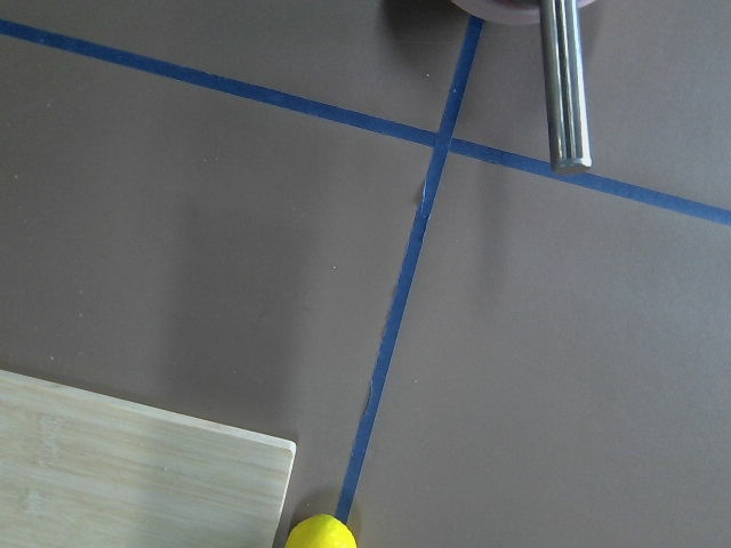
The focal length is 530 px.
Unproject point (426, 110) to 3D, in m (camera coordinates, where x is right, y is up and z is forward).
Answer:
(0.042, 0.115, 0.373)

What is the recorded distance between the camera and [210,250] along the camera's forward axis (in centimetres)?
38.0

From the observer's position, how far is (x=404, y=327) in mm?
383

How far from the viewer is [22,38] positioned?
14.59 inches

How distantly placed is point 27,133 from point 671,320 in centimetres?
48.1

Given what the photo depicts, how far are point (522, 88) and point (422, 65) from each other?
73 millimetres

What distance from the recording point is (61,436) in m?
0.38

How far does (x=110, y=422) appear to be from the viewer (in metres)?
0.38

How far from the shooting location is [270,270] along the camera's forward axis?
1.249 feet

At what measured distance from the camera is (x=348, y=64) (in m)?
0.37

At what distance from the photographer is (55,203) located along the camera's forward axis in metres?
0.38

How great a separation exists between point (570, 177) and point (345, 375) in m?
0.21

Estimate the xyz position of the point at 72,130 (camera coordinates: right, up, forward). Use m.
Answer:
(-0.209, 0.101, 0.374)

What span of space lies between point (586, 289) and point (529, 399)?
0.295ft

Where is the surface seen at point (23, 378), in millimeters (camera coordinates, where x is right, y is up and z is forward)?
(-246, -76, 377)

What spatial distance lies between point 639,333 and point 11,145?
0.47m

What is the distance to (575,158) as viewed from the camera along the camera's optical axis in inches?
10.22

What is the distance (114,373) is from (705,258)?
1.432 ft
